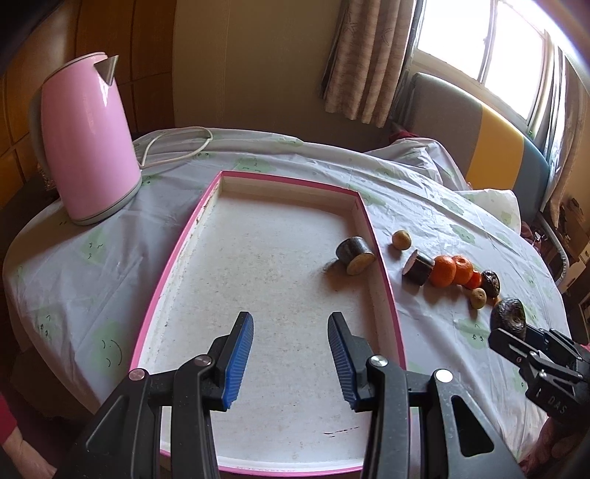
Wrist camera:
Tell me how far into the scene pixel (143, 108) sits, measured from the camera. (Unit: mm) 946mm.
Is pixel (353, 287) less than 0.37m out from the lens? Yes.
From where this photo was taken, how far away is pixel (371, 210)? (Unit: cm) 31.8cm.
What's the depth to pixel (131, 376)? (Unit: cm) 6.0cm.
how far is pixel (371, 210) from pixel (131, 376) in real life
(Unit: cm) 33.4cm.
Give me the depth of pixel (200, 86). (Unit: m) 1.085m.
